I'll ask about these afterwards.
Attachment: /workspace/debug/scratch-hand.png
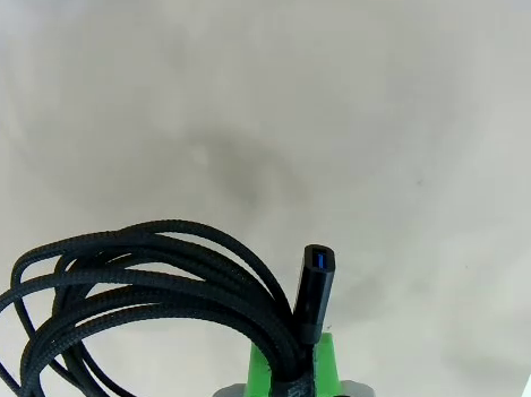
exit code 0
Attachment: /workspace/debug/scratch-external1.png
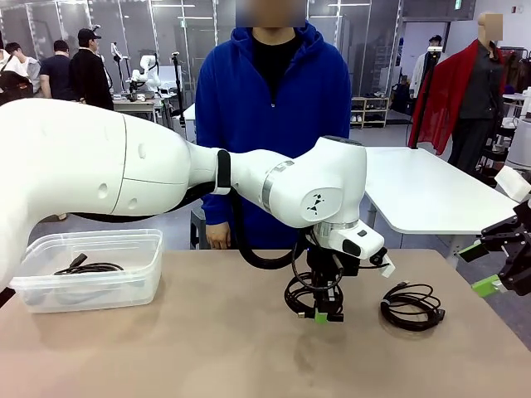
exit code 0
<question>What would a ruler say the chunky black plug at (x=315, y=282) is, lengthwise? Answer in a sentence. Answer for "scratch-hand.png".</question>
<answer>It's 3.4 cm long.</answer>
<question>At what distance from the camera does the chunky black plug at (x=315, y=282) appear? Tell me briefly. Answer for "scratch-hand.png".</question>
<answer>Maybe 12.5 cm.</answer>
